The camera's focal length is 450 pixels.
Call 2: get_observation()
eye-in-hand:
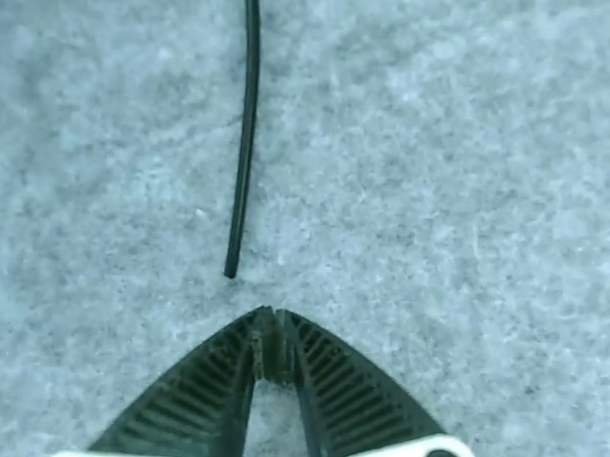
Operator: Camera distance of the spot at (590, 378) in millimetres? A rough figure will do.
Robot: Around 116 millimetres.
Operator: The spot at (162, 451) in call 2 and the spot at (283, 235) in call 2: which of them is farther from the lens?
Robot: The spot at (283, 235) in call 2.
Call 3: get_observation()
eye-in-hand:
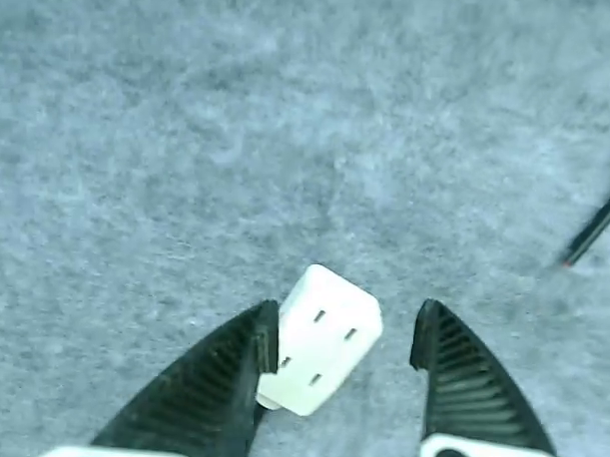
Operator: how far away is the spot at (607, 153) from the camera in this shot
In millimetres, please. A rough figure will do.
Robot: Around 152 millimetres.
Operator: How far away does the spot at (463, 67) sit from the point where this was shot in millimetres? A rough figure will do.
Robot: Around 150 millimetres.
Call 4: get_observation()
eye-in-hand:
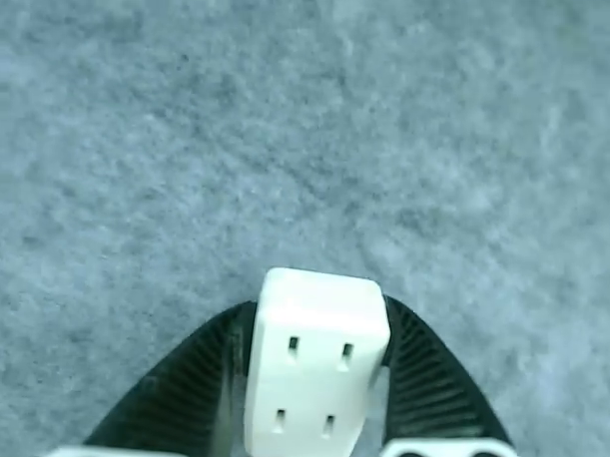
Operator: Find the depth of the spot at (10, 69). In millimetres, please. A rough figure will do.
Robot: Around 130 millimetres.
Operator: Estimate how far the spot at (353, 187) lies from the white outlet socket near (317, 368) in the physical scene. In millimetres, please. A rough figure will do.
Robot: Around 52 millimetres.
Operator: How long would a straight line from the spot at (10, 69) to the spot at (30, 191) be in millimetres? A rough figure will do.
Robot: Around 35 millimetres.
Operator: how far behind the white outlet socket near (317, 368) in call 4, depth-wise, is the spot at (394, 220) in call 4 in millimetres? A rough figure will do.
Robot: Around 23 millimetres.
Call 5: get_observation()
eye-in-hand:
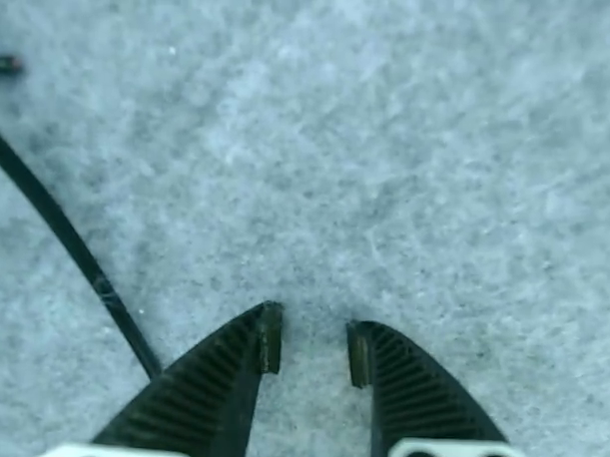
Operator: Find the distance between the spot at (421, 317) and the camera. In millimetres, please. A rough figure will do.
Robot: Around 143 millimetres.
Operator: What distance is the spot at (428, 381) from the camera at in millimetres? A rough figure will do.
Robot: Around 98 millimetres.
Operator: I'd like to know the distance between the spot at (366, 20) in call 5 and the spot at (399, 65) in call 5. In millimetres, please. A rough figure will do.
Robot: Around 14 millimetres.
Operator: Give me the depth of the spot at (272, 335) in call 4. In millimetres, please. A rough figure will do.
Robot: Around 106 millimetres.
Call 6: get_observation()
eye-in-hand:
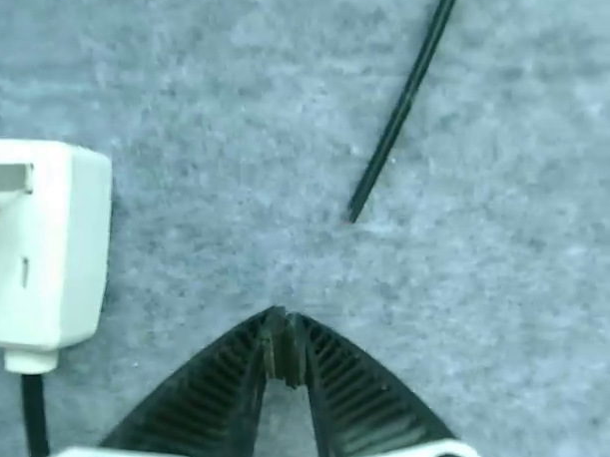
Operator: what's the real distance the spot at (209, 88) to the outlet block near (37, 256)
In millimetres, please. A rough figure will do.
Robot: Around 85 millimetres.
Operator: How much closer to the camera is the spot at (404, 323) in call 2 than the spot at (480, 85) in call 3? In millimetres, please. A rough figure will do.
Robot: 31 millimetres.
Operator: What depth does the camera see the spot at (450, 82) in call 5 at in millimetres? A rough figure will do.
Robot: Around 121 millimetres.
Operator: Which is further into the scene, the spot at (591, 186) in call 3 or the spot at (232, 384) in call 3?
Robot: The spot at (591, 186) in call 3.
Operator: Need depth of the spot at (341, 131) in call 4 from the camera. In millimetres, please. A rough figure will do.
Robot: Around 129 millimetres.
